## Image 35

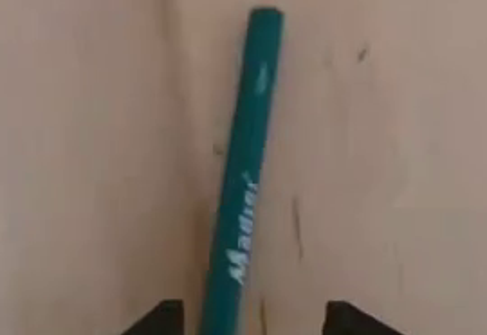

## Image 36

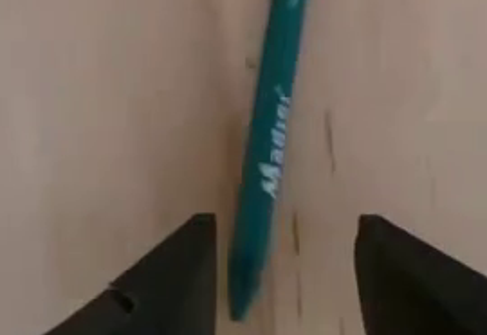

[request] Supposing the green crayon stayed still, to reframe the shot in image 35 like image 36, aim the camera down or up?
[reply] down
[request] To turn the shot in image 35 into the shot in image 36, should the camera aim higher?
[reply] no
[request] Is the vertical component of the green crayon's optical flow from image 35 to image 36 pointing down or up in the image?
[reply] up
